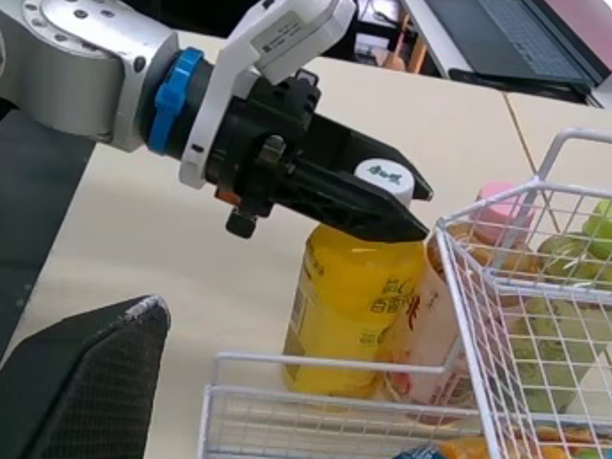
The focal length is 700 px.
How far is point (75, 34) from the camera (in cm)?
28.6
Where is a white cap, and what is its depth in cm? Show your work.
Position in the image: (390, 177)
Edges: (364, 162), (413, 191)
Apparent span = √((413 - 364)² + (191 - 162)²) = 57 px
Actual span ≈ 2.7 cm
Distance from the camera = focal length × actual span / apparent span = 700 × 2.7 / 57 = 33.2 cm
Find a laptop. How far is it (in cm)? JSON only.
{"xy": [559, 36], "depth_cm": 103.4}
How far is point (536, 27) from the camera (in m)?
1.043
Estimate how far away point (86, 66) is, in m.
0.285
